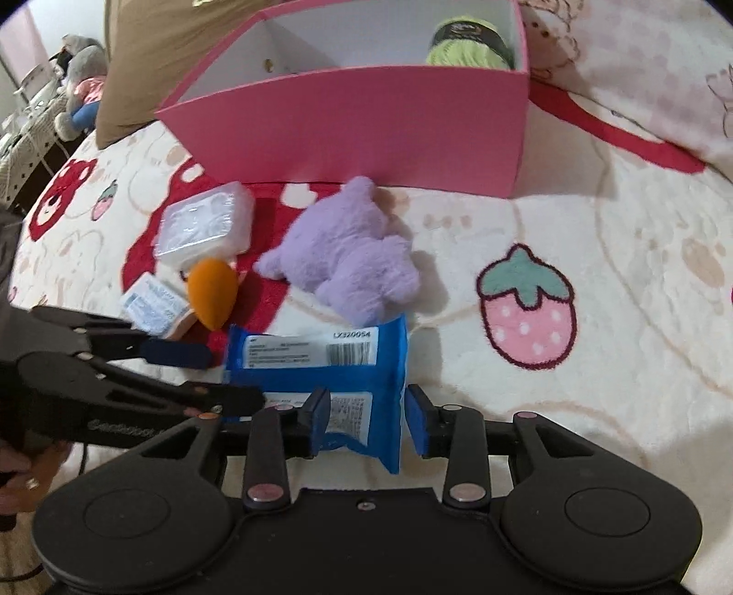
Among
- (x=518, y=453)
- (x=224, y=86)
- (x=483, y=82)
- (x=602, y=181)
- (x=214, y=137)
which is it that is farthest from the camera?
(x=224, y=86)

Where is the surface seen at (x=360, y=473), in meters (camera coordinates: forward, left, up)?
(0.174, 0.003, -0.084)

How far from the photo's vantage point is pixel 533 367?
172 mm

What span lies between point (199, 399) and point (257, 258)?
136 millimetres

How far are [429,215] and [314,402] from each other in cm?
16.5

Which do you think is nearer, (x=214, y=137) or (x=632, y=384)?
(x=632, y=384)

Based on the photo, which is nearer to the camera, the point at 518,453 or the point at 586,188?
the point at 518,453

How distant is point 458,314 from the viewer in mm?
197

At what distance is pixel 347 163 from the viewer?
0.234 metres

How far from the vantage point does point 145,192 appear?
35.2 cm

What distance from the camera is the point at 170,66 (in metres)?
0.351

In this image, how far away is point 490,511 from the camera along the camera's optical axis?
5.4 centimetres

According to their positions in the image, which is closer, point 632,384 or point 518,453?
point 518,453

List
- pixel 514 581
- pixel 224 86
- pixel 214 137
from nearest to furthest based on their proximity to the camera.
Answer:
pixel 514 581
pixel 214 137
pixel 224 86

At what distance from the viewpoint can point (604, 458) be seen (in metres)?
0.061

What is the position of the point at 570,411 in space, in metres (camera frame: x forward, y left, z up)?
(0.156, -0.110, -0.050)

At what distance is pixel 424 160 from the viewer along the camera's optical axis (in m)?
0.211

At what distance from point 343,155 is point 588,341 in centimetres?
20.2

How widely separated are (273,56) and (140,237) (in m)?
0.264

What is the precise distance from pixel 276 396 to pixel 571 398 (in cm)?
16.3

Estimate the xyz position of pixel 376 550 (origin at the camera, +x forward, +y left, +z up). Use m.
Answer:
(0.046, -0.002, -0.037)

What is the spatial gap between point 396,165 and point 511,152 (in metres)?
0.082

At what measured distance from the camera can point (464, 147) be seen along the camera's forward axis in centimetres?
18.8
